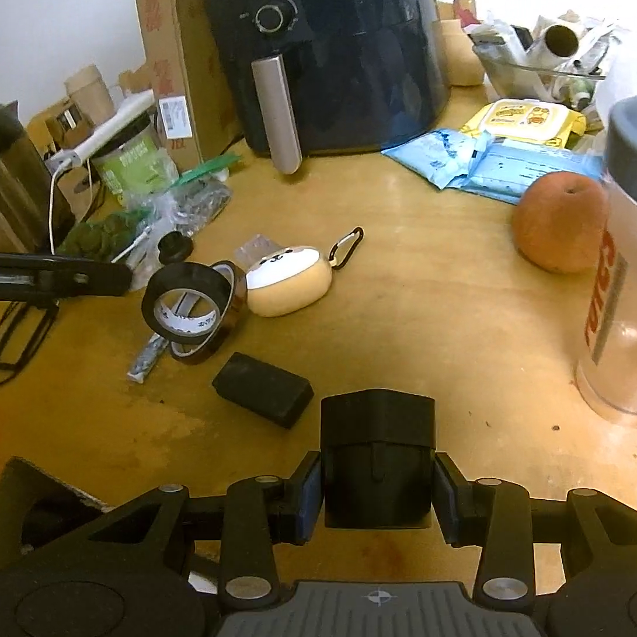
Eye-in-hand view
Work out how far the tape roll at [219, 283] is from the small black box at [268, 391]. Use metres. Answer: 0.090 metres.
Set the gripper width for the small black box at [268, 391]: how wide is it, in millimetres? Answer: 34 millimetres.
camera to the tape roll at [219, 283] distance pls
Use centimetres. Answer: 30.3 centimetres.
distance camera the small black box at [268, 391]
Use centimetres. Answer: 28.2 centimetres.
